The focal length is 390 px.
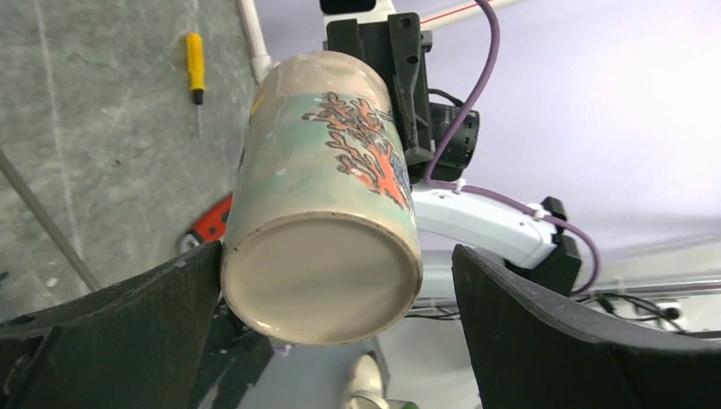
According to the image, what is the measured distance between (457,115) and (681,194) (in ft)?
2.174

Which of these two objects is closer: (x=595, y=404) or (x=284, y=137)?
(x=595, y=404)

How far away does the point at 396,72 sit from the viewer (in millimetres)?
245

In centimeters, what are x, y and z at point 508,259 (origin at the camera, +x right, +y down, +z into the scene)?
(16.7, 6.2, 44.6)

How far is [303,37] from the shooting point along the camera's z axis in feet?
2.337

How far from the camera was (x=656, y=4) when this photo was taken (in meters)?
0.600

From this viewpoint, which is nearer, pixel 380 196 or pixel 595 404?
pixel 595 404

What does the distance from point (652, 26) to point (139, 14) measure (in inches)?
28.85

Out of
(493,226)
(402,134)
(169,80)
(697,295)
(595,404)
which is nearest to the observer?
(595,404)

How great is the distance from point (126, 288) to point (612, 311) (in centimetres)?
85.9

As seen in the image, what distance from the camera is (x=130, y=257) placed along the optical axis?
1.265 feet

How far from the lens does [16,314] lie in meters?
0.287

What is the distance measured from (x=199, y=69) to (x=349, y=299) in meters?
0.468

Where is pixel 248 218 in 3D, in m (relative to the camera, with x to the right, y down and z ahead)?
(-0.037, 0.005, 0.129)

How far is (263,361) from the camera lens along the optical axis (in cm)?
55.4

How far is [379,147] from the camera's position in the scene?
16.2 cm

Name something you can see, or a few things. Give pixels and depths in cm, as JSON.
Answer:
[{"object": "screwdriver", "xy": [194, 64], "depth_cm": 50.7}]

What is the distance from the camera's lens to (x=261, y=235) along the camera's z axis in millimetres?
125
